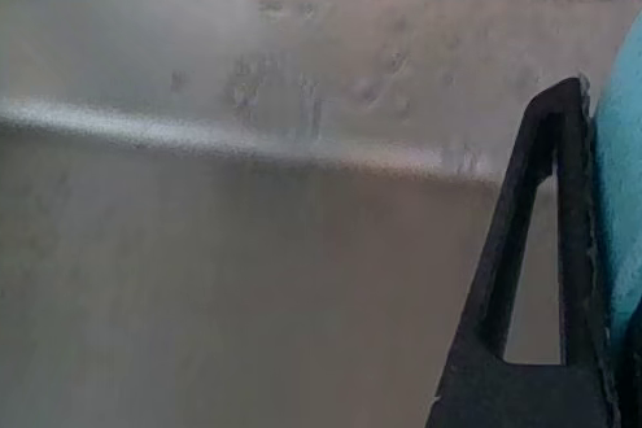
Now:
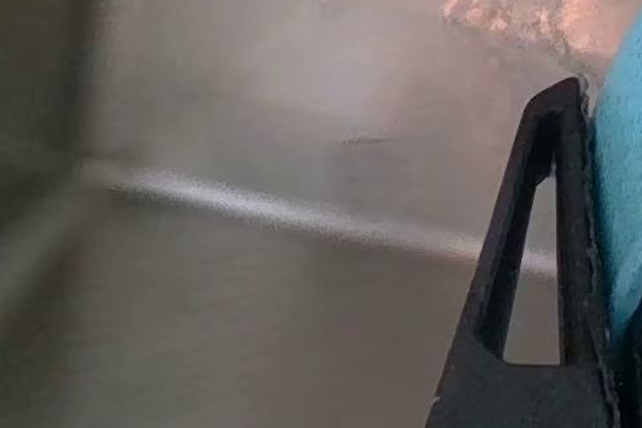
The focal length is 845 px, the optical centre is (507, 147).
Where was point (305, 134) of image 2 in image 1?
[141, 39]
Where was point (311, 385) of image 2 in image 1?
[166, 316]
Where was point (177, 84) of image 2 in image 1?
out of view
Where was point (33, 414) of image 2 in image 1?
out of view
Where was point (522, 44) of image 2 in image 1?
out of view
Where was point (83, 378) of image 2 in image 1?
out of view
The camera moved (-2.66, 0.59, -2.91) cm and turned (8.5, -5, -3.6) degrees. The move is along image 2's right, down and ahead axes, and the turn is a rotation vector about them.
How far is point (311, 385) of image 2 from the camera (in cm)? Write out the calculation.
Match in image 1: (166, 316)
Lens distortion: small
With the camera's turn undone = (166, 316) rotated by (-8.5, 5, 3.6) degrees = (224, 424)
Disparity in x = 224 − 311 = -87 px
Pixels from centre = 224 − 507 = -283 px
Depth = (focal length × move right − pixels from centre × move ahead) / disparity = (845 × (-2.66) − (-283) × (-2.91)) / (-87) = (-2247.7 − 823.53) / (-87) = -3071.23 / (-87) = 35.3 cm
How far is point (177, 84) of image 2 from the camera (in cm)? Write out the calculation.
Match in image 1: out of view, so can't triangulate
Estimated depth ≈ 38.8 cm
